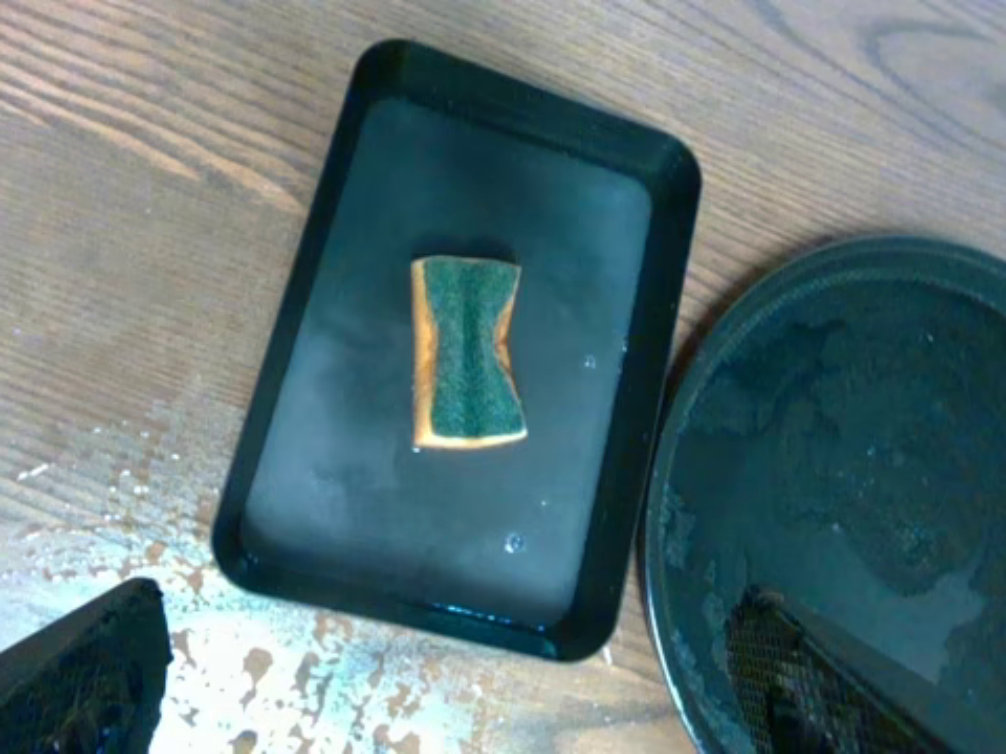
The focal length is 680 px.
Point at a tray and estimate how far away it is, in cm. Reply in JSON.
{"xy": [466, 545], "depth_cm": 34.3}
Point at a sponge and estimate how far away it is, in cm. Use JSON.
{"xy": [466, 405], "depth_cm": 32.2}
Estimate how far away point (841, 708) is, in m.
0.070
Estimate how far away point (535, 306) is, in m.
0.367
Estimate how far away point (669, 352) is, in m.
0.343
